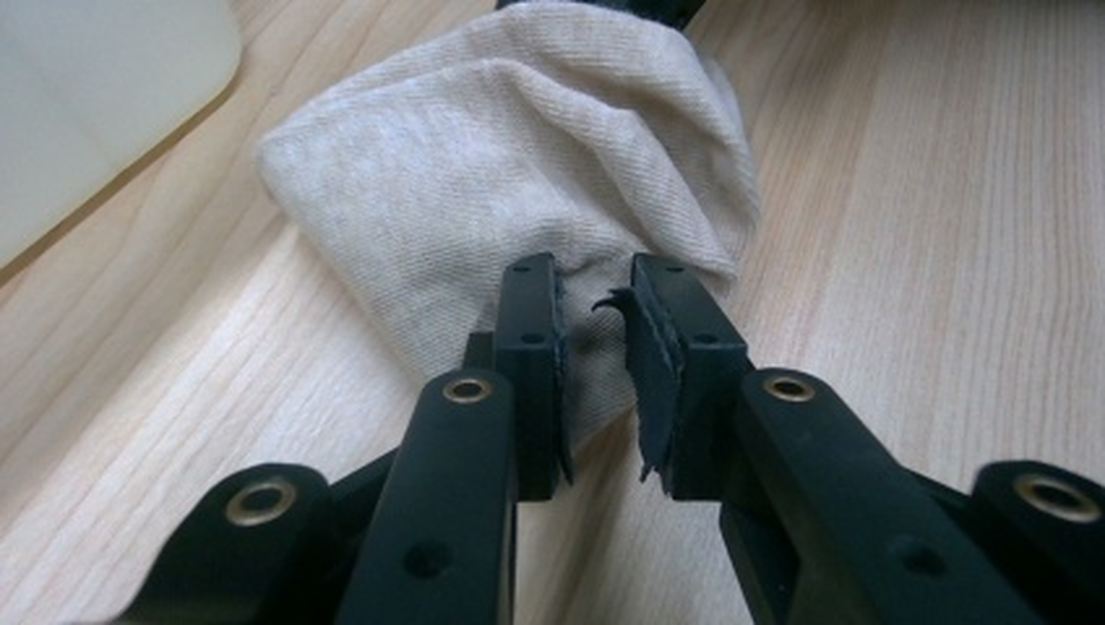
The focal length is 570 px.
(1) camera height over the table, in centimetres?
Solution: 11 centimetres.
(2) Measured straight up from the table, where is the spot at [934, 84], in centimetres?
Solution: 0 centimetres.
